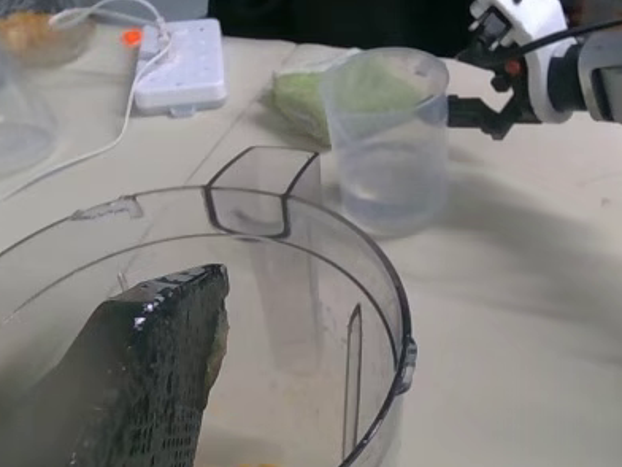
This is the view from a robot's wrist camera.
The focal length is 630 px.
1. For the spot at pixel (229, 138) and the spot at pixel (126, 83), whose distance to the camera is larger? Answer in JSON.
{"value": "spot at pixel (126, 83)"}
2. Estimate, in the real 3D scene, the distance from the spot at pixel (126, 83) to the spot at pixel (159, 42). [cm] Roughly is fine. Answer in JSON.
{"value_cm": 6}
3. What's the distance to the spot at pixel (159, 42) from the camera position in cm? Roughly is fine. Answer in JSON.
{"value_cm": 70}
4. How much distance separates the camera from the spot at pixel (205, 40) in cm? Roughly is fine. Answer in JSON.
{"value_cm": 70}
